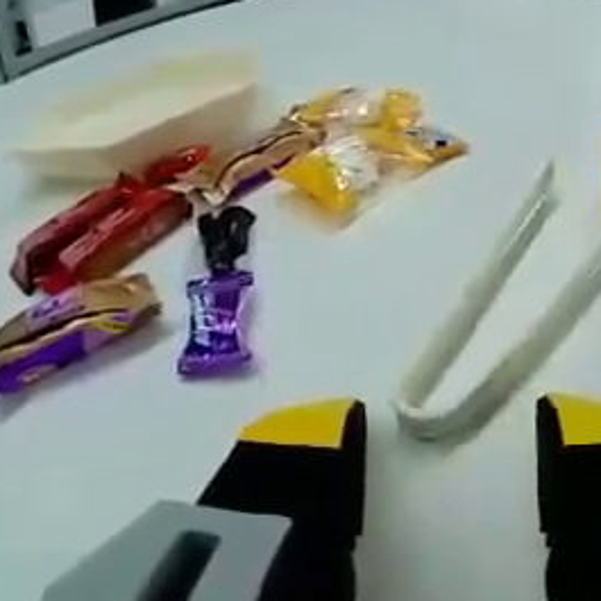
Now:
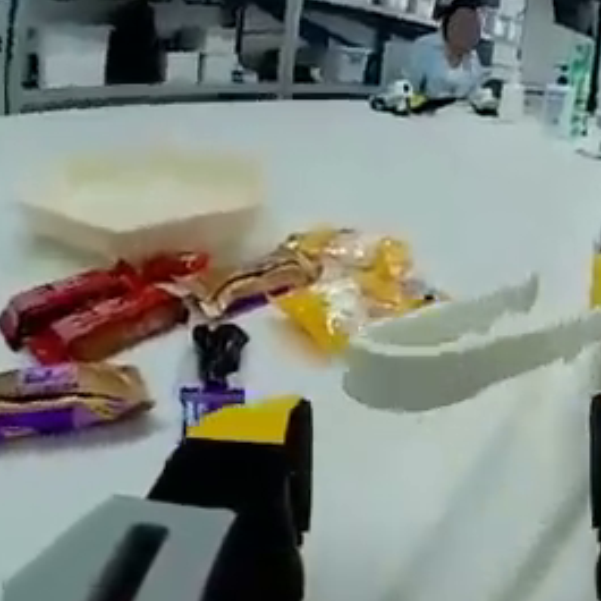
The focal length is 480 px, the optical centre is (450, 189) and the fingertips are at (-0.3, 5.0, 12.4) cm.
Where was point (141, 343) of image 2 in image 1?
[148, 250]
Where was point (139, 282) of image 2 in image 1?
[141, 189]
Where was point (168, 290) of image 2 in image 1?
[171, 189]
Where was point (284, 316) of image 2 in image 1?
[290, 187]
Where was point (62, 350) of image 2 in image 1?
[69, 276]
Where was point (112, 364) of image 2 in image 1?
[119, 277]
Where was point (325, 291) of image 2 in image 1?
[329, 152]
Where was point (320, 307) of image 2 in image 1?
[326, 168]
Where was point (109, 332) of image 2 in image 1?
[114, 245]
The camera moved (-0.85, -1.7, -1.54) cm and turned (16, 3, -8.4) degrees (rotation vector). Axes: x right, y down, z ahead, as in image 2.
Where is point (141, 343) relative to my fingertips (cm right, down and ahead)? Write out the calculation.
Same point in image 1: (148, 250)
Lens distortion: too large to triangulate
Estimated depth ≈ 18.5 cm
Right of the camera ≈ -14.7 cm
Down from the camera ≈ 7.3 cm
From the fingertips = (right, down, depth) − fingertips = (-14.7, 7.3, 18.5) − (-0.3, 5.0, 12.4) = (-14.4, 2.3, 6.1) cm
Would the fingertips close on that exact spot? no
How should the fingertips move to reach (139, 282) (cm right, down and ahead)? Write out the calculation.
Same point in image 1: (141, 189)
Lens distortion: too large to triangulate
Estimated depth ≈ 21.7 cm
Right of the camera ≈ -16.8 cm
Down from the camera ≈ 5.0 cm
From the fingertips = (right, down, depth) − fingertips = (-16.8, 5.0, 21.7) − (-0.3, 5.0, 12.4) = (-16.5, 0.0, 9.3) cm
Would the fingertips close on that exact spot? no
